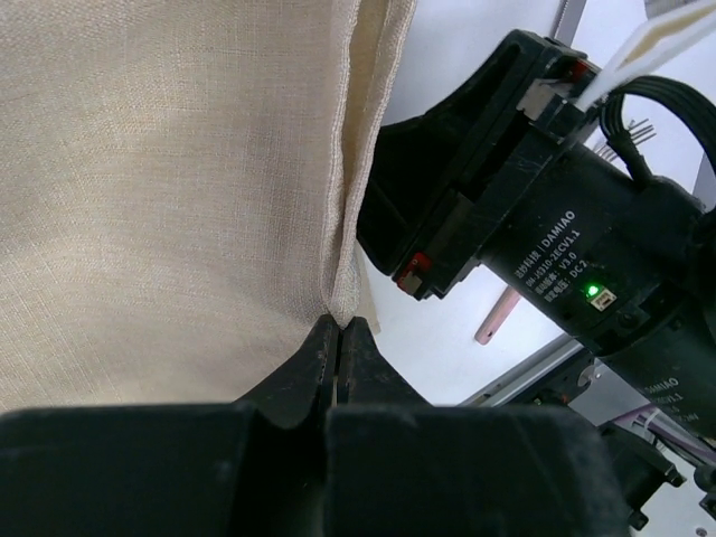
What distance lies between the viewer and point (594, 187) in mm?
140

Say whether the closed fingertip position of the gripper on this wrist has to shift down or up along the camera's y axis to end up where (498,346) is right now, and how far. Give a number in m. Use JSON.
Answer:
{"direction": "down", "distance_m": 0.049}

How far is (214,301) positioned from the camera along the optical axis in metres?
0.204

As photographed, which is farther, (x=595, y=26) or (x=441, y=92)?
(x=595, y=26)

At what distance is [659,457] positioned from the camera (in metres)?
0.368

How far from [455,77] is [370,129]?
0.440ft

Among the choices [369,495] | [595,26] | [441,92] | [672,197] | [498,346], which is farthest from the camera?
[498,346]

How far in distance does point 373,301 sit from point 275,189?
0.127m

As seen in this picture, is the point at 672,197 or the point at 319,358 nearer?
the point at 319,358

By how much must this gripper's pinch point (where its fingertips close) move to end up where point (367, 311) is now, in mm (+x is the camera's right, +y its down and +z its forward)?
(10, 8, 141)

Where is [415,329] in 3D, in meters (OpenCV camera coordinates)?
(0.041, 0.041, 0.328)

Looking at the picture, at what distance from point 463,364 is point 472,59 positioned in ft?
0.801

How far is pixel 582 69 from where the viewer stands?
14.0 cm

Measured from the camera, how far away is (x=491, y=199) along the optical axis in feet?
0.462

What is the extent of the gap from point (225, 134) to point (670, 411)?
0.652 feet

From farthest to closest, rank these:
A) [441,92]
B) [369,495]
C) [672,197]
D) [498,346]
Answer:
1. [498,346]
2. [441,92]
3. [672,197]
4. [369,495]

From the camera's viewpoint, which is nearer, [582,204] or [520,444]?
[520,444]

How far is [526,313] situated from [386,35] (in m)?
0.323

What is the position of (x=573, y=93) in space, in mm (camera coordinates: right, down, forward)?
(62, -53, 126)

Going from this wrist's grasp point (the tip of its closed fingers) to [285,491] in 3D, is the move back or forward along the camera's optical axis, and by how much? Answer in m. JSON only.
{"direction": "back", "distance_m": 0.095}

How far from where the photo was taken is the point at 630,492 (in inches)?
14.11

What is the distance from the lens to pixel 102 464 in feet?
0.102

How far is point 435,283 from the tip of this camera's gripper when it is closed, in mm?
39

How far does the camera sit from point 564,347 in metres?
0.466

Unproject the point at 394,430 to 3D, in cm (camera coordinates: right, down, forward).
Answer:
(0.2, 1.2, 3.3)

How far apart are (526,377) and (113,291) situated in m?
0.394

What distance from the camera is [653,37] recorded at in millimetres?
115
